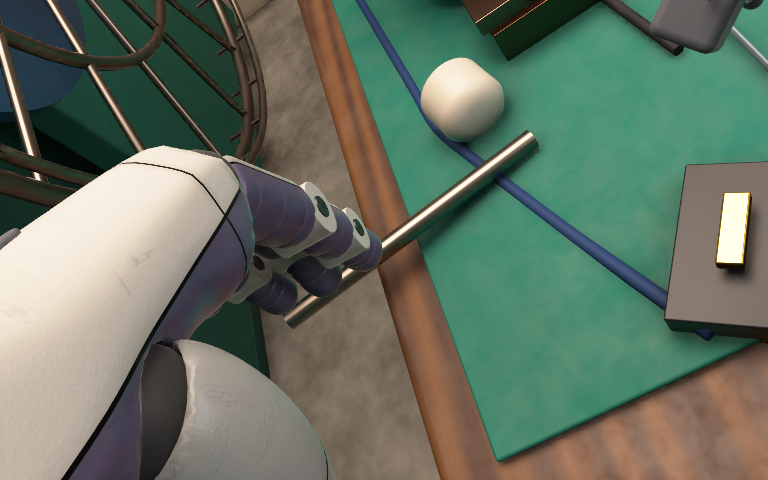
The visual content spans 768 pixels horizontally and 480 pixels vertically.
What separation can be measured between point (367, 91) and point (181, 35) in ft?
4.348

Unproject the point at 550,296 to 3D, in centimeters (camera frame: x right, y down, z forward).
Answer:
(17.2, 5.8, 70.1)

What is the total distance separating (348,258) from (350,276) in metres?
0.592

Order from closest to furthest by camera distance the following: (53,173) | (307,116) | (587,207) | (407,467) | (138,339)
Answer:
(138,339), (53,173), (587,207), (407,467), (307,116)

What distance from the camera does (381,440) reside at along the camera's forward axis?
1584 millimetres

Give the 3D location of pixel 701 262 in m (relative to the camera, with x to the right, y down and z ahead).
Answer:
(0.283, 0.020, 0.605)

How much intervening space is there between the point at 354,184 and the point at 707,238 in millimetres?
482

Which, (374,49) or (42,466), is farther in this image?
(374,49)

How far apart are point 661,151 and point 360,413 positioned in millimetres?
1126

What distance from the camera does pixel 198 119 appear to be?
6.257ft

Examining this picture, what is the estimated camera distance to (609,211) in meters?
0.709

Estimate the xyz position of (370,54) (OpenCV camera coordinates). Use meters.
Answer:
(-0.021, -0.285, 1.044)

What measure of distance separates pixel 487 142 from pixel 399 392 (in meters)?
0.919

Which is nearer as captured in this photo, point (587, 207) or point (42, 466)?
point (42, 466)

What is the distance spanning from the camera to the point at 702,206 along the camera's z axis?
62.7 centimetres

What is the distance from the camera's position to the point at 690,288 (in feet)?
1.969

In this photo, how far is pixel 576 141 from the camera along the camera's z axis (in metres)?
0.770

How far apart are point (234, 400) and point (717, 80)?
73.9cm

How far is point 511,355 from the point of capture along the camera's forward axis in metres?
0.695

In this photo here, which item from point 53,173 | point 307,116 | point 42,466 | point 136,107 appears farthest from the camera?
point 307,116

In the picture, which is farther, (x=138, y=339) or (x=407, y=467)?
(x=407, y=467)

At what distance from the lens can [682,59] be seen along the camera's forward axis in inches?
29.25

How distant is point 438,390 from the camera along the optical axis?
0.735 meters
